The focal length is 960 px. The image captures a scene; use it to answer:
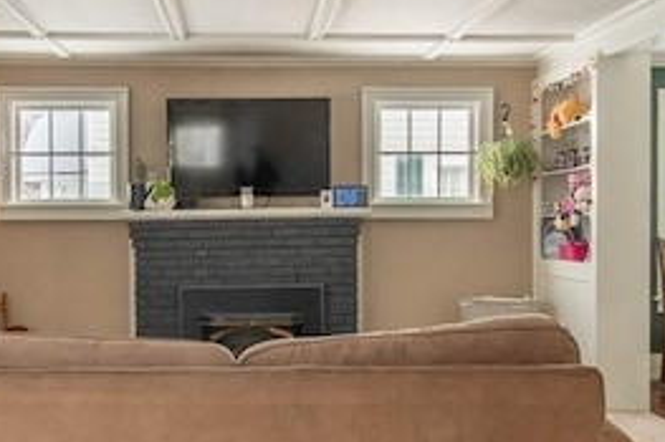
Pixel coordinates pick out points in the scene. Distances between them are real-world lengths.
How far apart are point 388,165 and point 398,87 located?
588mm

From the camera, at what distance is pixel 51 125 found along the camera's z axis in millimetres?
7147

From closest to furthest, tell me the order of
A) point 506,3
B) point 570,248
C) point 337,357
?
point 337,357, point 506,3, point 570,248

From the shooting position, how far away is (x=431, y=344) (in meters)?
2.38

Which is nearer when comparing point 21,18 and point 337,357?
point 337,357

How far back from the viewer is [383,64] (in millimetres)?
7337

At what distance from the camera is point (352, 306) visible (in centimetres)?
717

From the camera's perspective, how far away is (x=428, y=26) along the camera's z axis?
6.20m

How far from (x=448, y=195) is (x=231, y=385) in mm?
5358

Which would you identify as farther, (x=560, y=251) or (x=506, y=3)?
(x=560, y=251)

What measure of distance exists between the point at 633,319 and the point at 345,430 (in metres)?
4.52

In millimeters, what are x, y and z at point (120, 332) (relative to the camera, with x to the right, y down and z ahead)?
(-1612, 842, 7148)

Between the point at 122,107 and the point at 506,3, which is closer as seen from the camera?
the point at 506,3

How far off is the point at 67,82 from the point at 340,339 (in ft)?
17.4

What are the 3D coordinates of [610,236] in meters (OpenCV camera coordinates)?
(1.77, 0.11, 6.35)

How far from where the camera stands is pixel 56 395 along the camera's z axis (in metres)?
2.21

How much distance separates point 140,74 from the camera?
721cm

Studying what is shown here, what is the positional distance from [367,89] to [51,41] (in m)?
2.35

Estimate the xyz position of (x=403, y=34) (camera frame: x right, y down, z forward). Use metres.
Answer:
(0.44, -1.20, 6.39)

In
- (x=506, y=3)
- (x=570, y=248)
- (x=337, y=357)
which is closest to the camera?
(x=337, y=357)

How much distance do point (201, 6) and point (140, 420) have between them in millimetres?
3746

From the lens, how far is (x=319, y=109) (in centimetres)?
728
